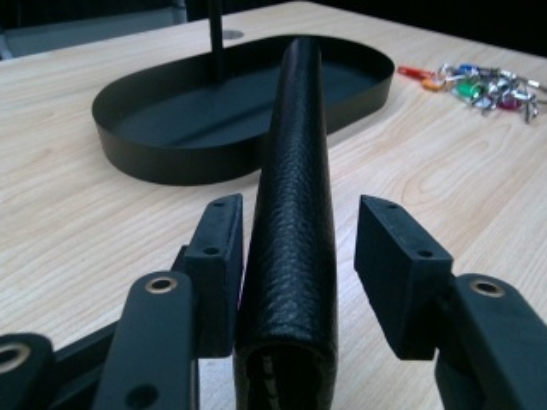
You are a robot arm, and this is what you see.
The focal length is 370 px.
From the look of it, pixel 245,344 is 7.3 cm from the camera.
The long black grained-leather case located at 291,231 sits 9.2 cm from the camera.
The 3D distance between pixel 329,274 and pixel 205,140 comes to 23.0 cm.
The distance from the camera to pixel 52,36 exceeds that to pixel 2,111 by 106.7 cm.
Straight-line distance, pixel 376,229 to the long black grained-leather case located at 291,231: 2.1 cm.
Pixel 2,111 and pixel 245,344 are 36.5 cm apart.
From the viewpoint of this photo, pixel 376,229 is 9.1 cm away.
